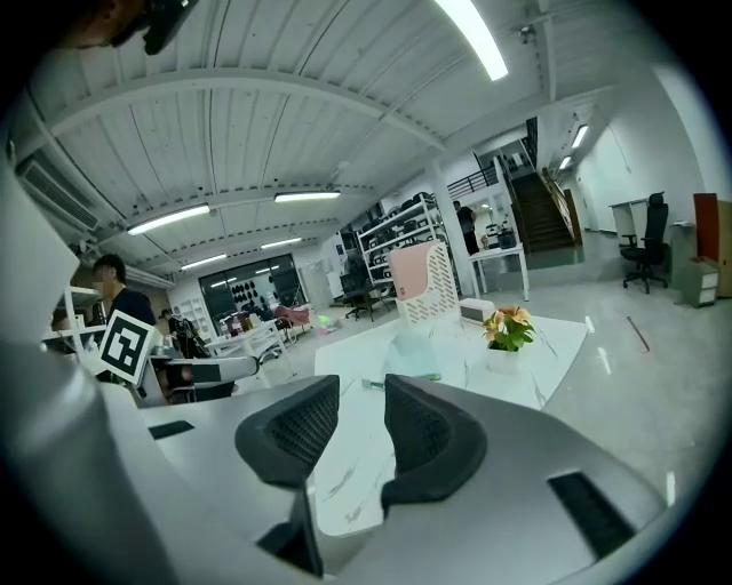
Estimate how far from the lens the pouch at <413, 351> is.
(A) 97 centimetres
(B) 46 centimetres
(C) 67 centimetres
B
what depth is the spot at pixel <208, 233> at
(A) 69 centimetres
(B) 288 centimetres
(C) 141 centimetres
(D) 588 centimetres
B
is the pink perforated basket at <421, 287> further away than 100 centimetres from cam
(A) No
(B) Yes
A
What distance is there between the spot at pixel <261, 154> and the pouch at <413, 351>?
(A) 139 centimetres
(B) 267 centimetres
B
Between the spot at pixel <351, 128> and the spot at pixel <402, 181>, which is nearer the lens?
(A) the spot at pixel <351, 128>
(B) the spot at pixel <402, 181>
A
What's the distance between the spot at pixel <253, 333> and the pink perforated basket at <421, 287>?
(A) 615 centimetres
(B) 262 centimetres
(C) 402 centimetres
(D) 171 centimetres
D
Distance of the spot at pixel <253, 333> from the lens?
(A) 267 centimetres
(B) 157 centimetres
B
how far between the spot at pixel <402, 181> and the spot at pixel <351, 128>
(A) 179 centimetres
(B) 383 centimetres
A
